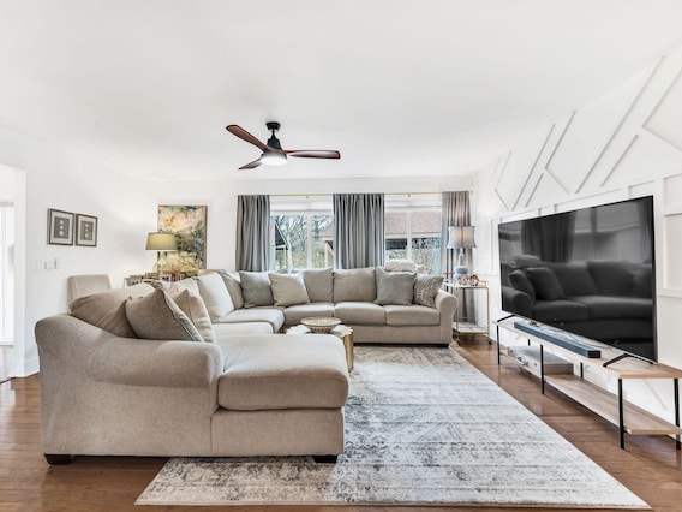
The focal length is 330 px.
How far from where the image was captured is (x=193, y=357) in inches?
67.1

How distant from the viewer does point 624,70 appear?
233cm

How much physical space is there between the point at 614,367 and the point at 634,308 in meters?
0.38

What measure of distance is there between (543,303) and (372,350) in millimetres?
1841

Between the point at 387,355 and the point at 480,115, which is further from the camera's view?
the point at 387,355

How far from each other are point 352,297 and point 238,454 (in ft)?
10.1

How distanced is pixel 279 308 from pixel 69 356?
269 cm

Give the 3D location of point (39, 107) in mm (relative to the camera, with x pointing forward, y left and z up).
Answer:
(2617, 2471, 1210)

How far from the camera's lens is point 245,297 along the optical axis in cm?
441

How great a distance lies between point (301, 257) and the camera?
5440mm

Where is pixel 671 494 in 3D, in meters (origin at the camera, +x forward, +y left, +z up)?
(1.66, -1.56, -1.13)

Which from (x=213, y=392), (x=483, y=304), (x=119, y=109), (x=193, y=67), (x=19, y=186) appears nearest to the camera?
(x=213, y=392)

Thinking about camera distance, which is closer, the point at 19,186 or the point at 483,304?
the point at 19,186

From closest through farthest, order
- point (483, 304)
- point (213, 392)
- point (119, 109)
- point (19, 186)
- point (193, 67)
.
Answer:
point (213, 392)
point (193, 67)
point (119, 109)
point (19, 186)
point (483, 304)

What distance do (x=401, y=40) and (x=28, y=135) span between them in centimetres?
372

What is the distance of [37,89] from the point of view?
91.7 inches

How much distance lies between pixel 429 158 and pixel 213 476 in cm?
395

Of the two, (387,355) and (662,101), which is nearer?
(662,101)

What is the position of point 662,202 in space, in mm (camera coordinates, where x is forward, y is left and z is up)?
(2162, -1972, 328)

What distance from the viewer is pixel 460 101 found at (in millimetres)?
2736

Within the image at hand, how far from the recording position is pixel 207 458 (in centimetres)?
184

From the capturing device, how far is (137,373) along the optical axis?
1.68 m

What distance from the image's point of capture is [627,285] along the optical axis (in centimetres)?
216
